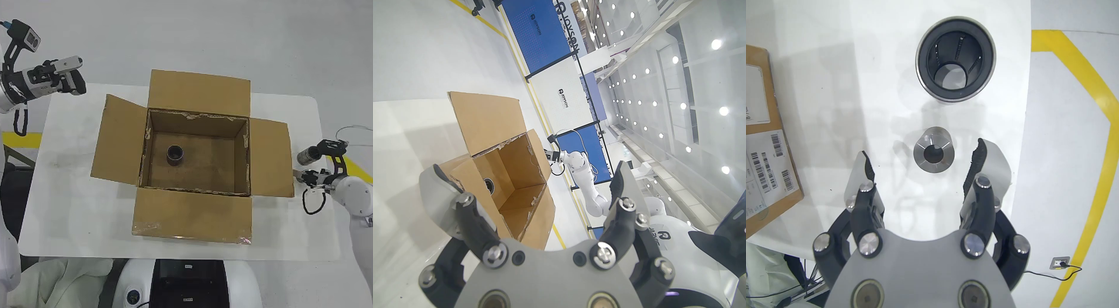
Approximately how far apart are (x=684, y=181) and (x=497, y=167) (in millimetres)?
7251

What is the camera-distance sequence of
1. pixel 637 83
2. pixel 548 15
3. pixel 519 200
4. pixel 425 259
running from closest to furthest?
1. pixel 425 259
2. pixel 519 200
3. pixel 548 15
4. pixel 637 83

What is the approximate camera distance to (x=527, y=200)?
508mm

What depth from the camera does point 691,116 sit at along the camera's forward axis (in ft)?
15.479

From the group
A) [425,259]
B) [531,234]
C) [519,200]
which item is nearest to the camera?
[425,259]

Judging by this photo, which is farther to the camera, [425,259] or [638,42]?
[638,42]

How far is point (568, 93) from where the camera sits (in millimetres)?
2955

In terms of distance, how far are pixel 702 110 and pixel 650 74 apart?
8.236 ft

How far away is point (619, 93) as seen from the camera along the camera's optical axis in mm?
7432

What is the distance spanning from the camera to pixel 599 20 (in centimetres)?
647.9

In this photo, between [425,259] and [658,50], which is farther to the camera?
[658,50]

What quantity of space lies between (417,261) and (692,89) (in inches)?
251.83

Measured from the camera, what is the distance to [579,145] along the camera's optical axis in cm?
335.8

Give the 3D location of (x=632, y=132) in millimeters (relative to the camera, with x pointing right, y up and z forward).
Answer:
(3836, 1153, 7759)

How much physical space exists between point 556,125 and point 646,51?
533.9 cm

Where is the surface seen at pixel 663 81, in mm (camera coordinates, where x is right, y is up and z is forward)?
(3820, 2658, 5296)

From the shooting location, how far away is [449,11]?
4.477 ft

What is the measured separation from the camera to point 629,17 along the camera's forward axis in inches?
209.10

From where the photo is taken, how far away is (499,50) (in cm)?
226.4

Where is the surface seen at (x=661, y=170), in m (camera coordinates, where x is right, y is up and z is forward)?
(4.444, -0.712, 6.332)

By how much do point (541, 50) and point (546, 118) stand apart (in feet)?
4.249

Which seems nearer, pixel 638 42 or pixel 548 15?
pixel 548 15

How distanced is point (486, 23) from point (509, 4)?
3.268ft
